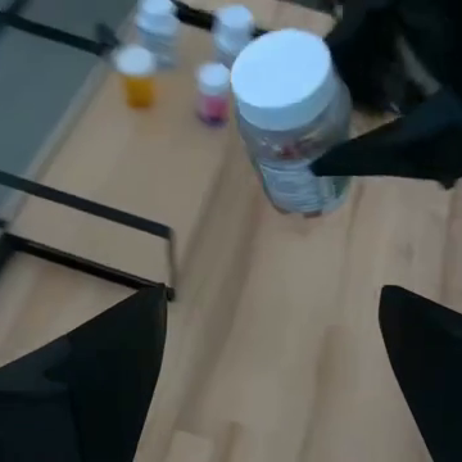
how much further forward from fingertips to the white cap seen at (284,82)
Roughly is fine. 12 cm
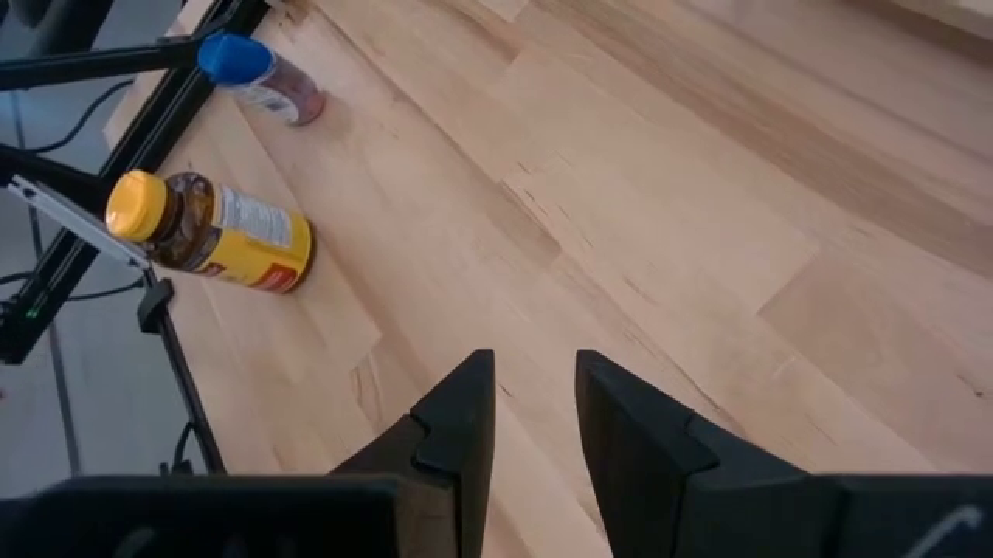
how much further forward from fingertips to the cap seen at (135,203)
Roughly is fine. 23 cm
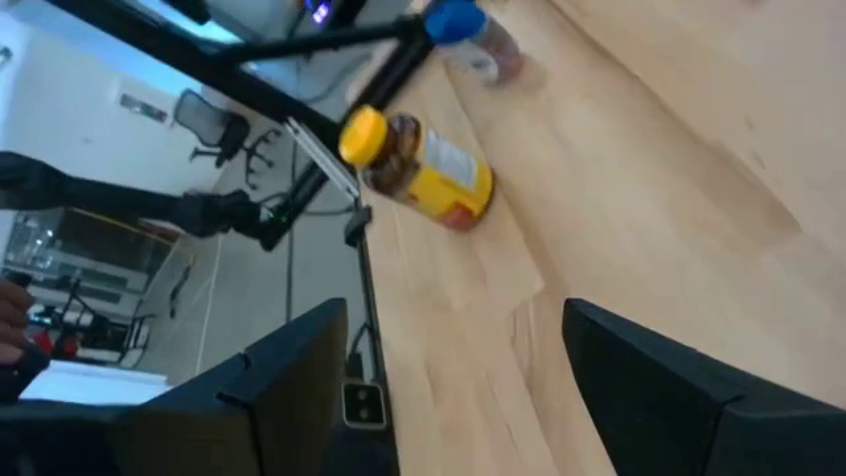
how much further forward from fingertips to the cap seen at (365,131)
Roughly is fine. 25 cm
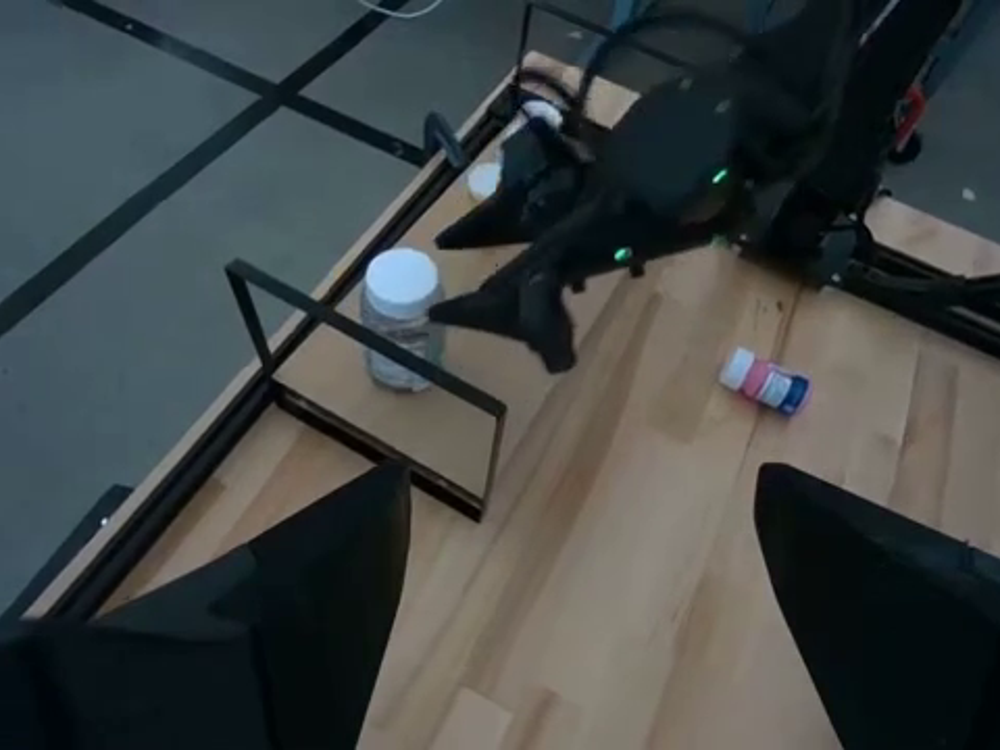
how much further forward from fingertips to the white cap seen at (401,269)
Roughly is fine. 37 cm
